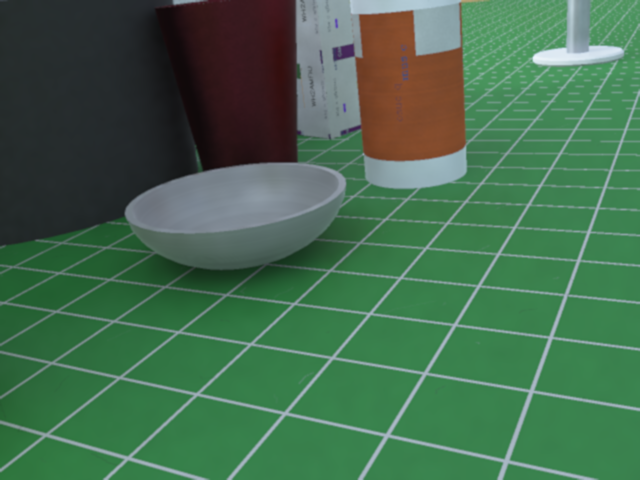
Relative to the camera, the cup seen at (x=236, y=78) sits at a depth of 35.4cm.
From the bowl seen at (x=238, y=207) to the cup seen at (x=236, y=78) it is 7.0cm.
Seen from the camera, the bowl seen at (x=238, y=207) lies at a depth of 33.6cm.
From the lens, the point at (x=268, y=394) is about 19.8cm away.
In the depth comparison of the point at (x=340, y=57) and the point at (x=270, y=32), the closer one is the point at (x=270, y=32).
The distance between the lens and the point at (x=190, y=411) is 19.5cm.
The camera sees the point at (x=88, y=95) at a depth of 34.5cm.
